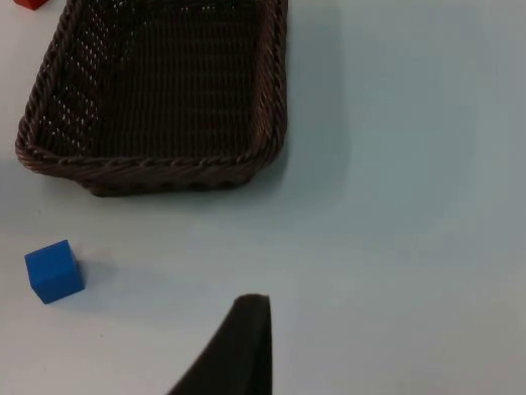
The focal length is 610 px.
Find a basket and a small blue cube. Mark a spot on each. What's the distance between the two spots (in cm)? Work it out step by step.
Basket: pixel (158, 95), depth: about 55.5 cm
Small blue cube: pixel (52, 269), depth: about 41.8 cm
Offset in the image plane: about 14.1 cm
Depth offset = 55.5 - 41.8 = 13.7 cm
Distance = sqrt(offset in the image plane^2 + depth offset^2) = sqrt(14.1^2 + 13.7^2) = 19.7 cm
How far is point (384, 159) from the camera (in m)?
0.507
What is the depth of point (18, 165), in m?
0.514
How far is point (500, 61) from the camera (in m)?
0.581
